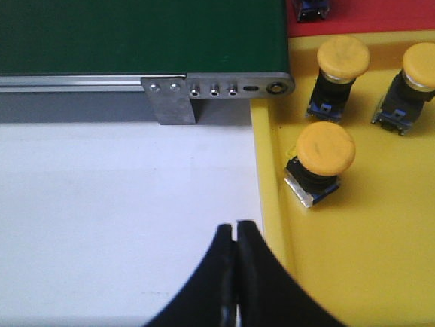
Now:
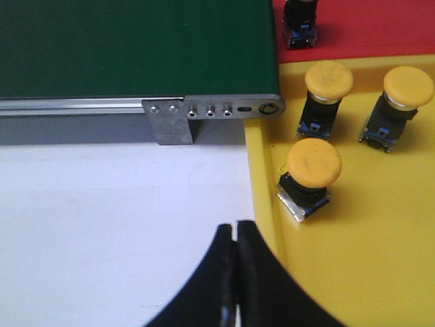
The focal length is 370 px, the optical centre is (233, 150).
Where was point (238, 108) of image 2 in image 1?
[244, 88]
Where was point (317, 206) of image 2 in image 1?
[327, 192]
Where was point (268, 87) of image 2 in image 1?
[277, 65]
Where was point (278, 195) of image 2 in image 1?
[285, 180]
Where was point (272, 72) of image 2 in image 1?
[282, 48]
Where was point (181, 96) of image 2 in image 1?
[183, 73]
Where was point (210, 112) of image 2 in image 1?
[214, 91]
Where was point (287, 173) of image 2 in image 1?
[296, 158]
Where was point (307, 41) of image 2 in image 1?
[319, 13]
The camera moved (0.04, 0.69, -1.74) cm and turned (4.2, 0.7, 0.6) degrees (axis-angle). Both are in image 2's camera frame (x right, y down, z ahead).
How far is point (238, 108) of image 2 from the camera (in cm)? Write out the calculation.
Match in image 1: (244, 88)
Lens distortion: small
Corrected for the turn = (244, 88) rotated by (-4.2, -0.7, -0.6) degrees = (239, 116)
Shift in y = 116 − 108 = 8 px, too small to triangulate
Depth by eye ≈ 30.1 cm
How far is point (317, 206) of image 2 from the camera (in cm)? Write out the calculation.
Match in image 1: (327, 192)
Lens distortion: small
Corrected for the turn = (327, 192) rotated by (-4.2, -0.7, -0.6) degrees = (324, 219)
Shift in y = 219 − 206 = 13 px
Pixels from centre = 219 − 150 = 69 px
Depth = (focal length × move down − pixels from centre × move ahead) / shift = (370 × 0.69 − 69 × (-1.74)) / 13 = (255.3 − (-120.06)) / 13 = 375.36 / 13 = 28.9 cm
